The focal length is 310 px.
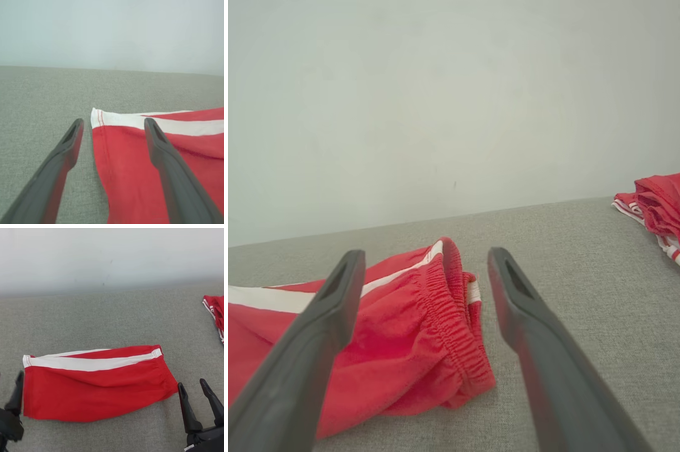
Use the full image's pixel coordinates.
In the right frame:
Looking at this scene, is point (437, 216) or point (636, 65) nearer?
point (636, 65)

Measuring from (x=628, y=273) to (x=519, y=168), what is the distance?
37.1cm

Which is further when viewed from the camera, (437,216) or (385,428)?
(437,216)

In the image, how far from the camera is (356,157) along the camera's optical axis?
25.12 inches

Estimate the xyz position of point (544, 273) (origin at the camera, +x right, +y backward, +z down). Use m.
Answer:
(0.084, -0.292, 0.045)

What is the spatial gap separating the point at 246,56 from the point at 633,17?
2.224 feet

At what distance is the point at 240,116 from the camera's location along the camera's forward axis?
0.629 m

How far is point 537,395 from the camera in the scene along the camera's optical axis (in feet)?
0.217

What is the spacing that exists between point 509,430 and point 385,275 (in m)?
0.140

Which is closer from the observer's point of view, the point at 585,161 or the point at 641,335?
the point at 641,335

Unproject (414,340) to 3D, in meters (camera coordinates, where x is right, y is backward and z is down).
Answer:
(-0.023, -0.172, 0.065)

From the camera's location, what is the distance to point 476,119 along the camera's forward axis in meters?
0.585

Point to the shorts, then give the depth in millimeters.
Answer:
(438, 319), 170 millimeters

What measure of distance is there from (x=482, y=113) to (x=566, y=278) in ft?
1.292

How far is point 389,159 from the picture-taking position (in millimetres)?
633

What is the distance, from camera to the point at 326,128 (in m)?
0.621

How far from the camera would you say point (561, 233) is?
357mm

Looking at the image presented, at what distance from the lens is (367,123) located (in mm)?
610
